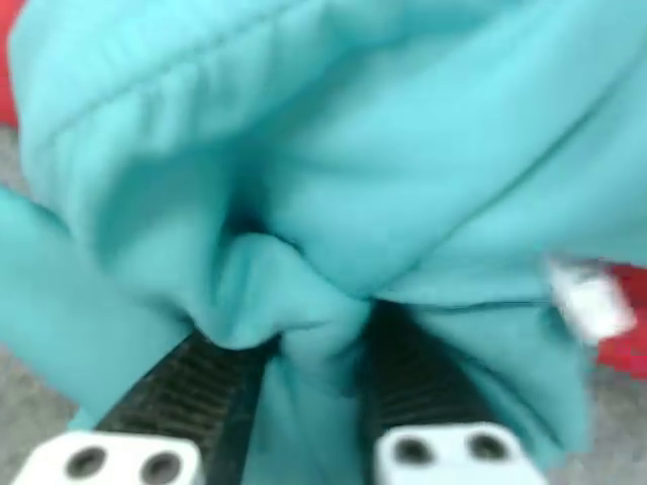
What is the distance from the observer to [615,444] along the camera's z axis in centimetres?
13.3

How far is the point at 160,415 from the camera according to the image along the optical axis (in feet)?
0.273

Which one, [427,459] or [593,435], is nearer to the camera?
[427,459]

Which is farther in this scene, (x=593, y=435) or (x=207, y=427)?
(x=593, y=435)

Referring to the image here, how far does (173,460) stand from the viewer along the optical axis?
0.239ft

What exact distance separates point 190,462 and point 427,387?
46mm

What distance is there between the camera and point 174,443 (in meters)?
0.074

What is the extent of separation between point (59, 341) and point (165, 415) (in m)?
0.053

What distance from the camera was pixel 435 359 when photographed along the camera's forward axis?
100 millimetres

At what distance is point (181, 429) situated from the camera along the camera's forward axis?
0.081 metres

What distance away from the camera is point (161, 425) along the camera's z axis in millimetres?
81

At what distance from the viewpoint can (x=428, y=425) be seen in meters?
0.081

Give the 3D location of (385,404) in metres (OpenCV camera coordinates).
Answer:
(0.013, 0.032, 0.087)

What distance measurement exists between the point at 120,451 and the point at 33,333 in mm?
63

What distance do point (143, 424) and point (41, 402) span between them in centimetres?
8.6

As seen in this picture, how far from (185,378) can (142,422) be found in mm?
14

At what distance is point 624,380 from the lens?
0.128 metres

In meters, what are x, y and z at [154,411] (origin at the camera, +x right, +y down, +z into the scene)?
(-0.030, 0.032, 0.084)

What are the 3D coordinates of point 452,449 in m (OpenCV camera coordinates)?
(0.021, 0.034, 0.073)
